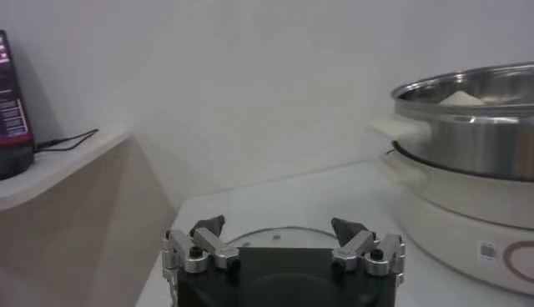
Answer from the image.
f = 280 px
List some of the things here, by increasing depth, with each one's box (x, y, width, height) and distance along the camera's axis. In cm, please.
1. white electric steamer pot: [371, 63, 163, 231]; 28.8 cm
2. white food item: [439, 91, 46, 15]; 42.1 cm
3. clear glass lid: [228, 226, 112, 23]; 48.1 cm
4. black electronic device: [0, 30, 34, 149]; 58.7 cm
5. black cable: [36, 128, 63, 25]; 61.4 cm

